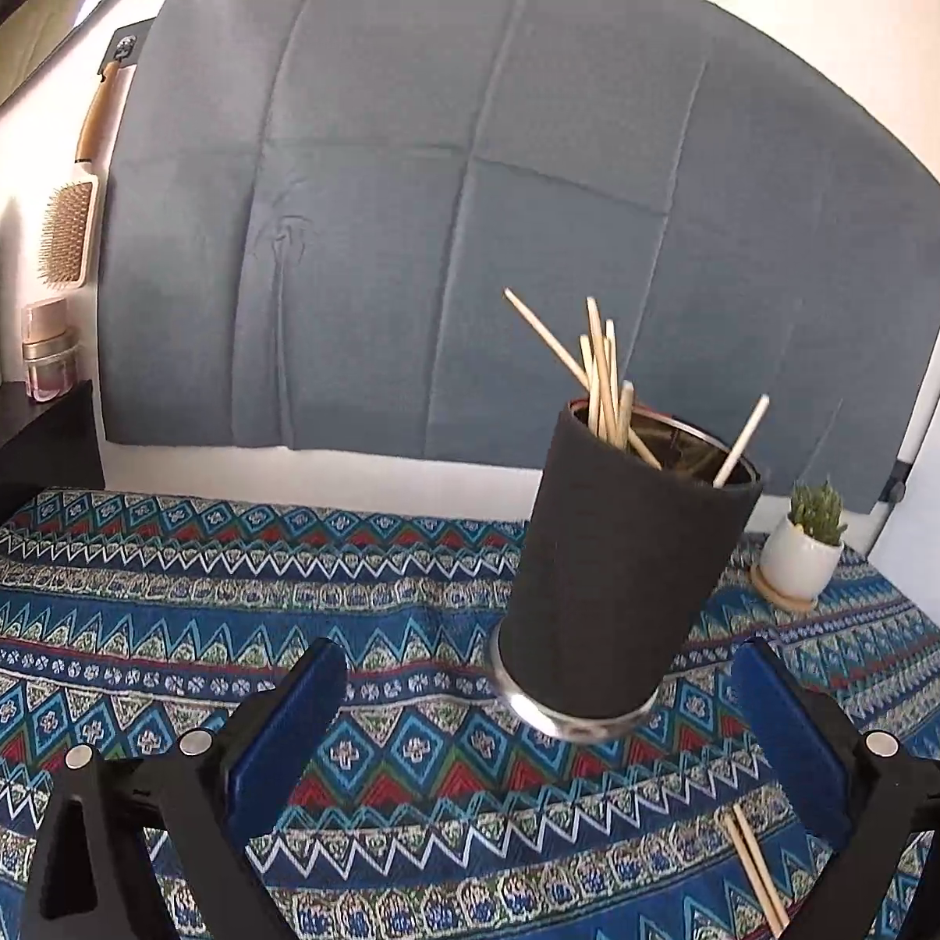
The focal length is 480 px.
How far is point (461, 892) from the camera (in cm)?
15.8
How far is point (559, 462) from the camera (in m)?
0.214
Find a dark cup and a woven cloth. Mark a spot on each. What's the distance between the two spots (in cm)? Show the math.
Dark cup: pixel (626, 550), depth: about 19.9 cm
Woven cloth: pixel (449, 856), depth: about 17.3 cm
Gap across the image: about 16.0 cm
Depth gap = 19.9 - 17.3 = 2.6 cm
Distance = sqrt(gap across the image^2 + depth gap^2) = sqrt(16.0^2 + 2.6^2) = 16.2 cm
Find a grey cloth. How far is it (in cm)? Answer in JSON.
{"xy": [336, 180], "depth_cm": 32.4}
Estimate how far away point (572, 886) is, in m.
0.170
